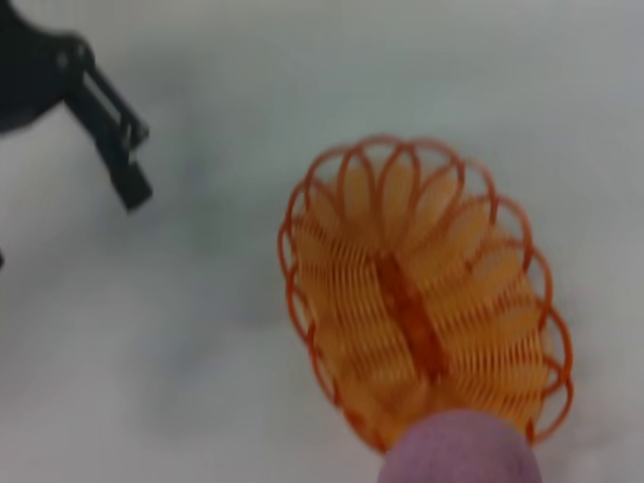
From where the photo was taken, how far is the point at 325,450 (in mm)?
297

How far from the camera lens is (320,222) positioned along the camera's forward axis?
13.41 inches

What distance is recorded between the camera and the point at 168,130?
1.313 feet

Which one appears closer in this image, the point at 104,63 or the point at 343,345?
the point at 343,345

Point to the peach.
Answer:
(460, 448)

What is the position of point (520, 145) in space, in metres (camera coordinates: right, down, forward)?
(0.121, -0.062, 0.387)

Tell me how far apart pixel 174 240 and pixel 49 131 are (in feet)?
0.41

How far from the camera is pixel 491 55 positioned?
0.42 metres

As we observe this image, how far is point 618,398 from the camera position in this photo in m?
0.31

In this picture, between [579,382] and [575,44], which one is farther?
[575,44]

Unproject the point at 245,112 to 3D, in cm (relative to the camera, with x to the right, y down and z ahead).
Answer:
(-5.5, -8.7, 40.6)

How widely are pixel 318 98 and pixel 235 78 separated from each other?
6.0 cm

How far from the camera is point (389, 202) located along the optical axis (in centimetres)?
35.1

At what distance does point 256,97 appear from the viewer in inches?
16.24

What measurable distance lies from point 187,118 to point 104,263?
11.4 centimetres

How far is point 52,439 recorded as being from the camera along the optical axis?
0.30m

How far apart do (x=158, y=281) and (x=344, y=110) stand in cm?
16.4

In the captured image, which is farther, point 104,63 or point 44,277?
point 104,63
